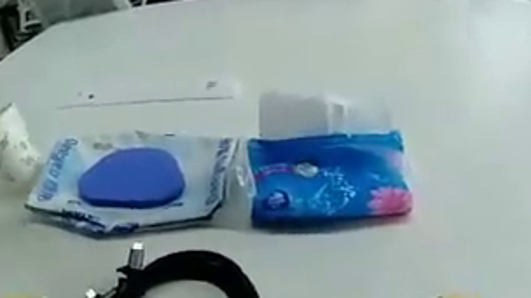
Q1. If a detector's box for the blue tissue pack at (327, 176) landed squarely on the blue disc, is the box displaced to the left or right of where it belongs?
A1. left

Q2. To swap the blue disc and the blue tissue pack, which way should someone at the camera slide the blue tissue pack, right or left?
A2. left

